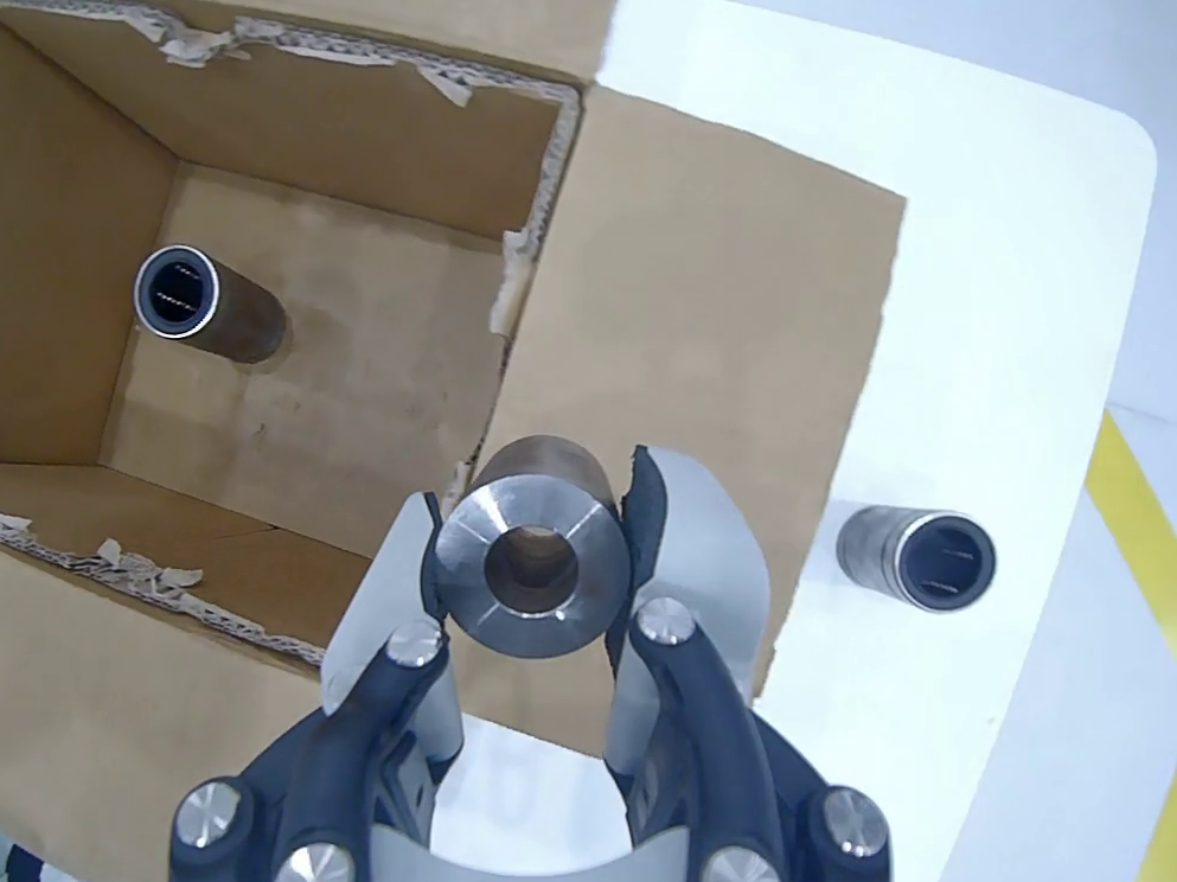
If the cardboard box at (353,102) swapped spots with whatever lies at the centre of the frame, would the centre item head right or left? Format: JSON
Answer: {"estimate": "left"}
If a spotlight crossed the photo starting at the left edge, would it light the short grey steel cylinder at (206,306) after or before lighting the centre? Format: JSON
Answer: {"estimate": "before"}
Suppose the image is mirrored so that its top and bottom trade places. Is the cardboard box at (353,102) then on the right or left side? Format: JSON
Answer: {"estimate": "left"}
